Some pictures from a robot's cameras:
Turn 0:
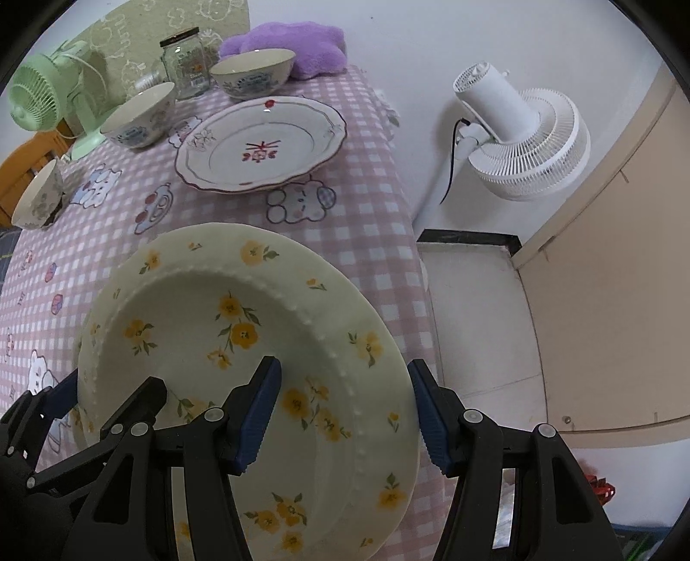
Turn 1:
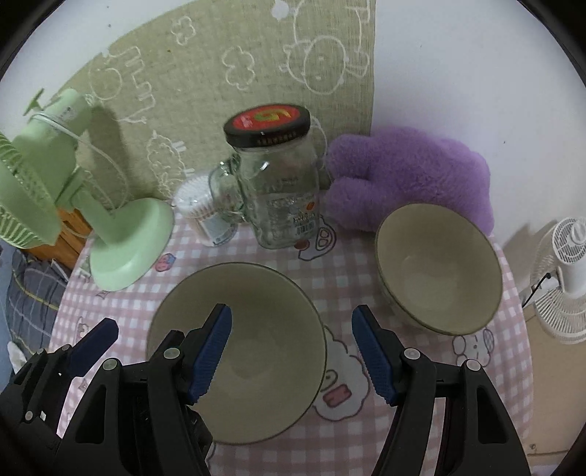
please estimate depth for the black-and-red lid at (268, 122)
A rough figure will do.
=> 150 mm from the camera.
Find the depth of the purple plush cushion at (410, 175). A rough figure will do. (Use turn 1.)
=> It's 192 mm away.
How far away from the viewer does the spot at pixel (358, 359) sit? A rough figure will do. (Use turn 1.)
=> 176 mm.
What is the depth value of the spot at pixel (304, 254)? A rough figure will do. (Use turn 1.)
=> The camera is 246 mm from the spot at pixel (304, 254).
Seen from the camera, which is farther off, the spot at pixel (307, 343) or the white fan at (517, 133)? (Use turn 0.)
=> The white fan at (517, 133) is deeper.
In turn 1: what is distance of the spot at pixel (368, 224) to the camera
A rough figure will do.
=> Roughly 228 mm from the viewpoint.
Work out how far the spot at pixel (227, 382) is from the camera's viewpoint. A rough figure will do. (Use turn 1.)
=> 155 mm.
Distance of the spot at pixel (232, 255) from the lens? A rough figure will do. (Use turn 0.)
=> It's 115 mm away.
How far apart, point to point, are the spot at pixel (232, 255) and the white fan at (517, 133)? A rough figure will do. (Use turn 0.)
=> About 503 mm apart.
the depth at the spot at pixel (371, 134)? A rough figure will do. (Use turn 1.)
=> That's 237 mm.
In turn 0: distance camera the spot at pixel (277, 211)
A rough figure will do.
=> Roughly 218 mm from the viewpoint.
